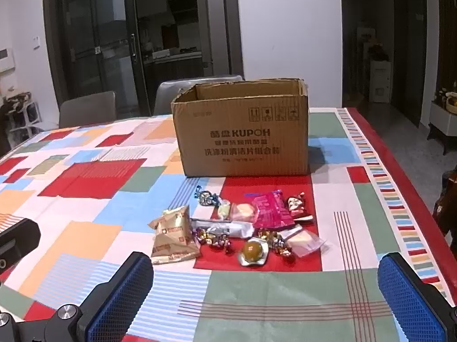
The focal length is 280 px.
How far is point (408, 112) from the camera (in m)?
2.928
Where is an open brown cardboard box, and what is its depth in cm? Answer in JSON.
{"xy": [244, 132], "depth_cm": 45.8}
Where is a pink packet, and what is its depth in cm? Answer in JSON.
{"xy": [273, 210], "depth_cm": 37.2}
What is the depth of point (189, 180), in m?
0.507
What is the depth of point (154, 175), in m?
0.537
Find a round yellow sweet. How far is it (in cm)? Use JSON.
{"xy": [254, 250], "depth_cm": 32.3}
